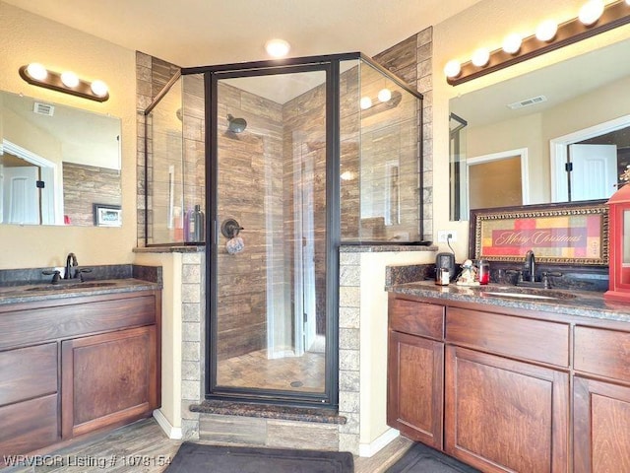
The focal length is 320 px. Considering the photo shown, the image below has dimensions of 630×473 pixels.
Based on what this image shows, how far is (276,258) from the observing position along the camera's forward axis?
287cm

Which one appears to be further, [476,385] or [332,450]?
[332,450]

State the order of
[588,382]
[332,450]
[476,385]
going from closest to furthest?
[588,382], [476,385], [332,450]

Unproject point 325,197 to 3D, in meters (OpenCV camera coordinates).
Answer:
(0.06, -0.24, 2.01)

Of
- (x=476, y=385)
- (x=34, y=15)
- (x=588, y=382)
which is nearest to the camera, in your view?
(x=588, y=382)

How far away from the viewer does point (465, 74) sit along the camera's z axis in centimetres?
206

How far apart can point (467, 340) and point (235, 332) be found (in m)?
1.69

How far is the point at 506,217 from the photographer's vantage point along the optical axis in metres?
1.93

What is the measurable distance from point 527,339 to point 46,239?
276 cm

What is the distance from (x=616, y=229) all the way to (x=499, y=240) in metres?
0.59

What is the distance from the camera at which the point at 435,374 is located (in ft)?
5.32

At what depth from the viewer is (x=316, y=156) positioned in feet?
7.82

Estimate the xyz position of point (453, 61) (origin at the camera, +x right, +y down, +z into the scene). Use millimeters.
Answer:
(901, -1139, 2090)

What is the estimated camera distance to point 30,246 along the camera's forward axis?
79.7 inches

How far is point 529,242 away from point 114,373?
8.24ft

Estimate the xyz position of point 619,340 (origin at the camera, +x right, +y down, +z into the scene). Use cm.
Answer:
(107, 36, 112)

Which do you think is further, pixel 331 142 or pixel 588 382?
pixel 331 142

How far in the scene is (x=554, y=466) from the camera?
1265 mm

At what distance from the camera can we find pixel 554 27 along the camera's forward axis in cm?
170

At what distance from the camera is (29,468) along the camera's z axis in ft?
5.34

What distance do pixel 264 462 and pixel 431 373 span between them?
0.98 m

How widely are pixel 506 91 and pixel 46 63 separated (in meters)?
2.95

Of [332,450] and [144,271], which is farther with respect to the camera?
[144,271]
